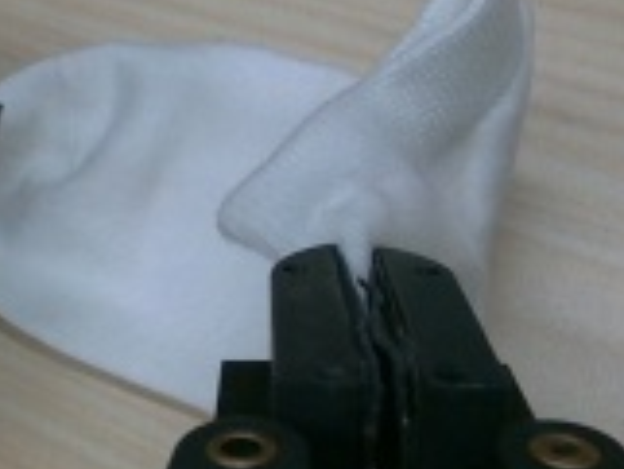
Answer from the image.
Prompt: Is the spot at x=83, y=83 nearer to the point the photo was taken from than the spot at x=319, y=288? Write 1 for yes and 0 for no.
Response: 0

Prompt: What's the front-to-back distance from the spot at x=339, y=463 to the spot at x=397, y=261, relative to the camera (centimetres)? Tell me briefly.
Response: 2.0 cm.

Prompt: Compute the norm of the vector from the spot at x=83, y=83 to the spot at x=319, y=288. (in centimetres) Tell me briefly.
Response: Around 12.2 cm, point to point.

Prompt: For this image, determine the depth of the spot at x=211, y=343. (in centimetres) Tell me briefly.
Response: Depth: 16.5 cm.

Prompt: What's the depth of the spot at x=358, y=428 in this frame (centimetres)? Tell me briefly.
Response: Roughly 7.5 cm from the viewpoint.

